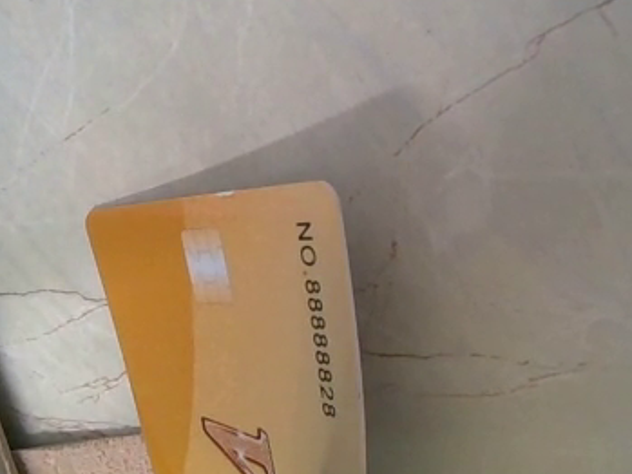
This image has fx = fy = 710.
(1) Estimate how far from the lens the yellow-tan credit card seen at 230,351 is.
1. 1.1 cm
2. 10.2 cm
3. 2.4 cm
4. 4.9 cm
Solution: 2
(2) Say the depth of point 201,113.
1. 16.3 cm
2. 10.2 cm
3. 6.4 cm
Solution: 2
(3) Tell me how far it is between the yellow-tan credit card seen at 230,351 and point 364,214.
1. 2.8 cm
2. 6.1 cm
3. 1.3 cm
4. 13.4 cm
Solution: 1
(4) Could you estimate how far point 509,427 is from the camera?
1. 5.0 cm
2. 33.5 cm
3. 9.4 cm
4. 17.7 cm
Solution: 3
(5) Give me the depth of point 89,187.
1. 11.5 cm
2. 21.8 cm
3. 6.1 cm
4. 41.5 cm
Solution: 1
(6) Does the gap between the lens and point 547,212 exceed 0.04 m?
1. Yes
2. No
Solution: 1
